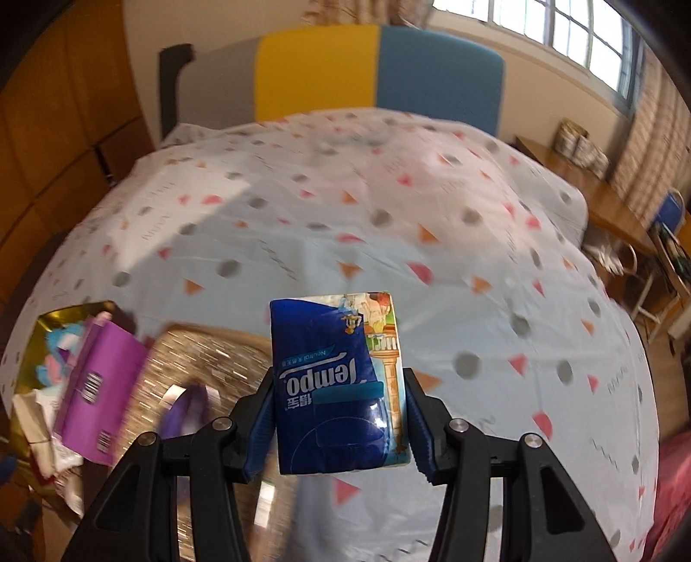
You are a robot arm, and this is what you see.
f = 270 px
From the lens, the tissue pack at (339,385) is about 9.5 cm away.
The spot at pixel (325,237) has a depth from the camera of 36.8 cm.
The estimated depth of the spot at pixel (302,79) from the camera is 57.8 cm.
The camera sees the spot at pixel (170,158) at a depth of 59.3 cm.
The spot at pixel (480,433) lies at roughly 6.9 cm from the camera.
